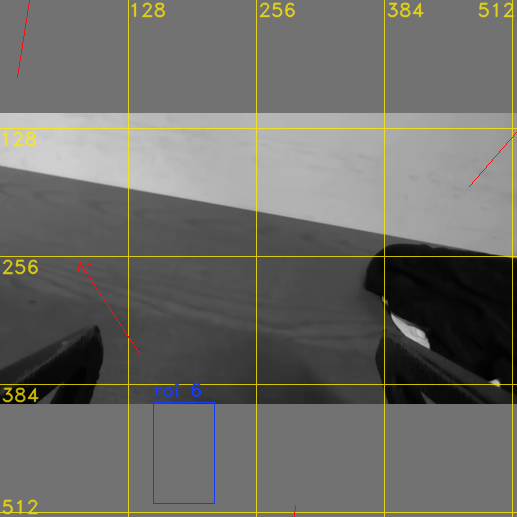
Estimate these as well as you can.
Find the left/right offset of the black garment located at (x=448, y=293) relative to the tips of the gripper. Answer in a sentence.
The arm's lateral step to align the jaws with the black garment located at (x=448, y=293) is 27.5 centimetres right.
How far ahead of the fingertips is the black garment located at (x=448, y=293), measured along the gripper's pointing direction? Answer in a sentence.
The black garment located at (x=448, y=293) lies ahead of the gripper tips, along the gripper axis, by 23.8 centimetres.
